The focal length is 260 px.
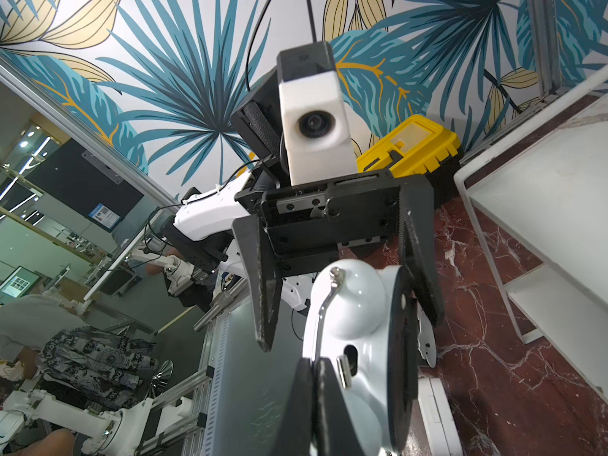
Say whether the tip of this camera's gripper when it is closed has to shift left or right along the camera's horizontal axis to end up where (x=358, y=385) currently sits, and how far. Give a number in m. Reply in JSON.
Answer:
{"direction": "right", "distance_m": 0.017}

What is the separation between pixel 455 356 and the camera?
451mm

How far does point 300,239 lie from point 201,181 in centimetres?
61.0

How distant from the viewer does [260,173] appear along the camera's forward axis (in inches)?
12.15

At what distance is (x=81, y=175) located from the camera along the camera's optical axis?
0.742m

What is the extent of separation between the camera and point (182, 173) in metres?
0.710

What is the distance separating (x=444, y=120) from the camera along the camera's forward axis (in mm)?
706

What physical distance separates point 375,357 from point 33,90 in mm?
827

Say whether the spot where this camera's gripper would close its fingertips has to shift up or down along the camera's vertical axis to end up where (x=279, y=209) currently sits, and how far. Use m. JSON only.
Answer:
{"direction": "up", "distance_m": 0.062}

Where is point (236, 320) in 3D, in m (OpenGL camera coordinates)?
(-0.237, -0.305, -0.917)

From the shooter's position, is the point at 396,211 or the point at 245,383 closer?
the point at 396,211

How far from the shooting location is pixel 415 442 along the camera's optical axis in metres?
0.419

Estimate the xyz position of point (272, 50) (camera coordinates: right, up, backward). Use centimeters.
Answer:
(-7.0, 37.1, -57.1)

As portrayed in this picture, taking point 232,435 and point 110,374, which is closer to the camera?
point 232,435

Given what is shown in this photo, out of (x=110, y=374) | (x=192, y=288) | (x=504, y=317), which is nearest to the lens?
(x=504, y=317)

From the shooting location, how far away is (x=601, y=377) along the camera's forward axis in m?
0.230

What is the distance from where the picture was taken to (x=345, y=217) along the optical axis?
18.5 cm

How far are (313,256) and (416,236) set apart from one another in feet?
0.276

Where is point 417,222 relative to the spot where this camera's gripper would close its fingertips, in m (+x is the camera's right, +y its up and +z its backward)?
(0.063, 0.052, -0.054)

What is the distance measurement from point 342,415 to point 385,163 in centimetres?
61.9

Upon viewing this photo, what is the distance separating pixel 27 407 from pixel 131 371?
1.756m

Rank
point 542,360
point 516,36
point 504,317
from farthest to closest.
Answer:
point 516,36
point 504,317
point 542,360

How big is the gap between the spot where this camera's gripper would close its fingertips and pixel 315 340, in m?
0.014

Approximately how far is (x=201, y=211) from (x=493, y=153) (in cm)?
36.7

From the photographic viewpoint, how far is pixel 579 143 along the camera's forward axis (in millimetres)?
191

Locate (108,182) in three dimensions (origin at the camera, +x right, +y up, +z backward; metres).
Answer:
(-0.587, 0.128, -0.788)

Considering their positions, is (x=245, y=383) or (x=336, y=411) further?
(x=245, y=383)
